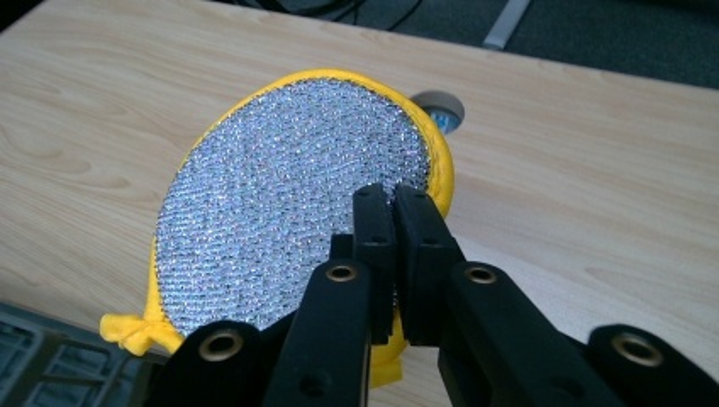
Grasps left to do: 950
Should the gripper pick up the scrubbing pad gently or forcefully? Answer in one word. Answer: Gently
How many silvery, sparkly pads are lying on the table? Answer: There is one silvery pad on the table.
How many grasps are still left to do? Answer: There are 950 grasps left to do.
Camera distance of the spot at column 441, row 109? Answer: I'd estimate 0.313 m.
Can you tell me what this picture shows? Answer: A black gripper reaches over a round, silvery scrubbing pad with yellow edging on a light wood-grain table.
